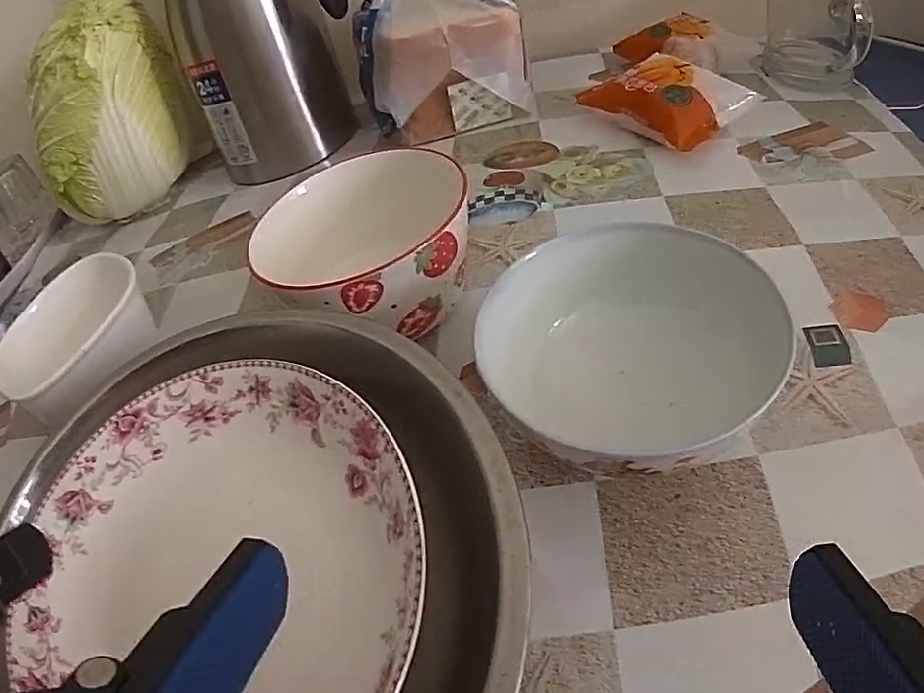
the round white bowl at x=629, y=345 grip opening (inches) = 4.4
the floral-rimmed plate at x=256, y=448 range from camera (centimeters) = 21.6
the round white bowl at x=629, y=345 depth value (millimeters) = 248
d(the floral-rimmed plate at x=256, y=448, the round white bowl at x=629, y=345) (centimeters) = 15.6
